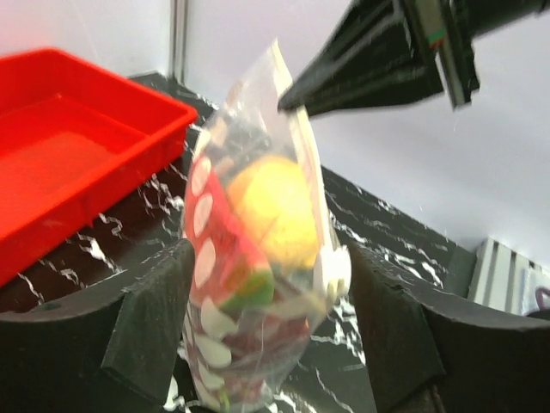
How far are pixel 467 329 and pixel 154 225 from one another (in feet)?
1.34

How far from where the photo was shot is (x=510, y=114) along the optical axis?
1.546 feet

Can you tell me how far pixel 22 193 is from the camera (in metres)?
0.41

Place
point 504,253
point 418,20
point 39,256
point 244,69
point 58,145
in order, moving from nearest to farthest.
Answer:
1. point 418,20
2. point 39,256
3. point 58,145
4. point 504,253
5. point 244,69

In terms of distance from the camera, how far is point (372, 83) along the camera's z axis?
0.17 m

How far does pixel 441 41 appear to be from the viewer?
0.15 meters

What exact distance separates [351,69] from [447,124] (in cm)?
42.7

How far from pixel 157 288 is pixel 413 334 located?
0.248ft

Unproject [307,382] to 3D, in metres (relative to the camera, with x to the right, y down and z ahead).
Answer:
(0.030, 0.168, 0.324)

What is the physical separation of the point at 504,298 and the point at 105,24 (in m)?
0.79

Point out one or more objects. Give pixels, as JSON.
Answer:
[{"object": "lemon", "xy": [273, 211]}]

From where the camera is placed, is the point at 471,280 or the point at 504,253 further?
the point at 504,253

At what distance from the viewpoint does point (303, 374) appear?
1.080 ft

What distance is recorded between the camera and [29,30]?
1.672 feet

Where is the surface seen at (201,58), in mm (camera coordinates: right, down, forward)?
(-162, -329, 724)

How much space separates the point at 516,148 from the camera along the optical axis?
487 mm

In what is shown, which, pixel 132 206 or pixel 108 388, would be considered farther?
pixel 132 206

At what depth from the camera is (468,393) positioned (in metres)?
0.06
